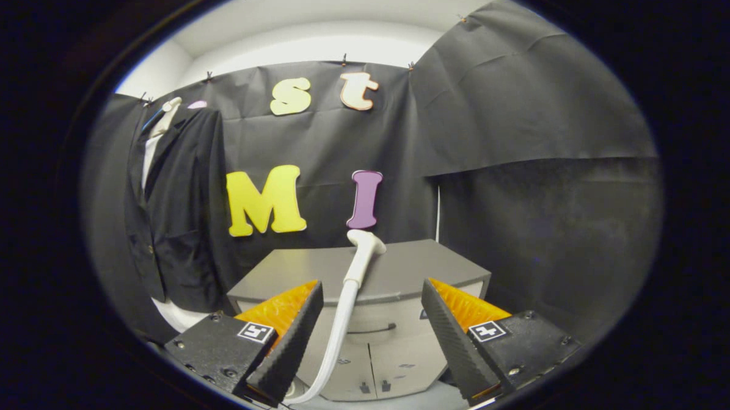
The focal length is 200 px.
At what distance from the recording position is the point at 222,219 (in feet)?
2.445

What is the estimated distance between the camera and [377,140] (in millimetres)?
845

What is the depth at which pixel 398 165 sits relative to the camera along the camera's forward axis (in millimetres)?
870

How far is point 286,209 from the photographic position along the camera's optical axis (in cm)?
80.9

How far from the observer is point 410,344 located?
0.317 m

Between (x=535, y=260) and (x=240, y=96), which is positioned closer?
(x=535, y=260)

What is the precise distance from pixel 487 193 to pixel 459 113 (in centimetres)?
33.2

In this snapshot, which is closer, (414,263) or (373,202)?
(414,263)

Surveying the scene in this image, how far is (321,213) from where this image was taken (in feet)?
2.759

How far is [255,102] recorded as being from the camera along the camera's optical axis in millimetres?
728

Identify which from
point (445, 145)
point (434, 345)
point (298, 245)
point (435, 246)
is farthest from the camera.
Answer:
point (298, 245)

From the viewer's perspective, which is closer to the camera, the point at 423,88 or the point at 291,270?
the point at 291,270

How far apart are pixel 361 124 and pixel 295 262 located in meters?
0.713

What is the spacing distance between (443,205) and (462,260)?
1.548 ft

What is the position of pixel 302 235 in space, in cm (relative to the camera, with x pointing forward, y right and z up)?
(83.1, -27.9, -15.2)

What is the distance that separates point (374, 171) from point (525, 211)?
2.071 feet

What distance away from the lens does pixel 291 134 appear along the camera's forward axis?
785mm

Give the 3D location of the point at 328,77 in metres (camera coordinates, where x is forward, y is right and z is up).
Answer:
(0.783, -0.198, 0.748)

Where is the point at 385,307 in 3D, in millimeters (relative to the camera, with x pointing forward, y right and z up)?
(306, 35, -212)

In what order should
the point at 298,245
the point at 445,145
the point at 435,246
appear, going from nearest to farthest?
1. the point at 435,246
2. the point at 445,145
3. the point at 298,245

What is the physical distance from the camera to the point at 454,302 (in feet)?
0.331

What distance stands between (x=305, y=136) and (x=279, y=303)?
83.9cm

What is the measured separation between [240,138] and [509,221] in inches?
44.45
